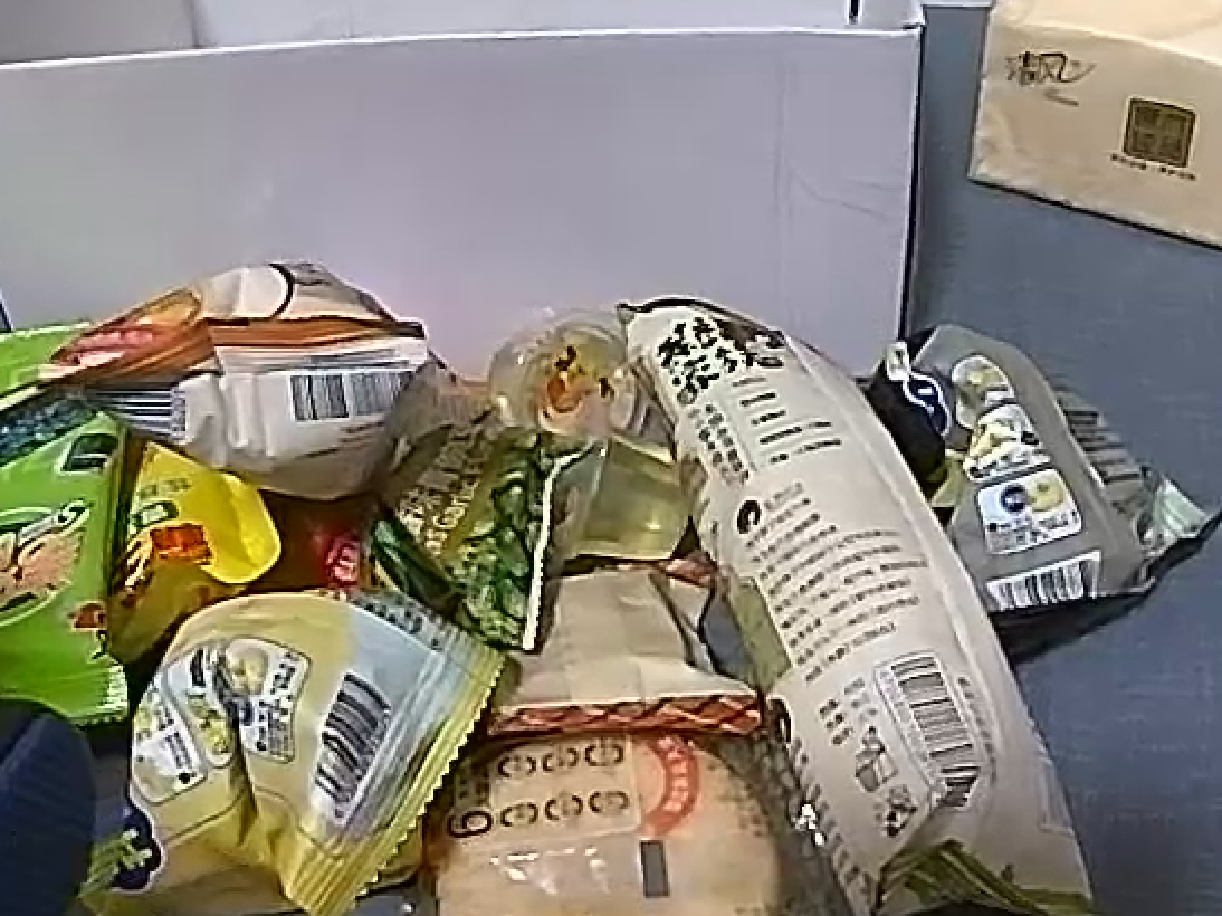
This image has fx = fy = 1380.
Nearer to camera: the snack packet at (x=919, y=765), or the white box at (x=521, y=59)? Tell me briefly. Should be the snack packet.
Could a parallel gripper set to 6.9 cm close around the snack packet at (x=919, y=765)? yes
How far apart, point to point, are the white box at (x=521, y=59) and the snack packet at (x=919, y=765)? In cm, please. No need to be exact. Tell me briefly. That's roughly 20 cm.
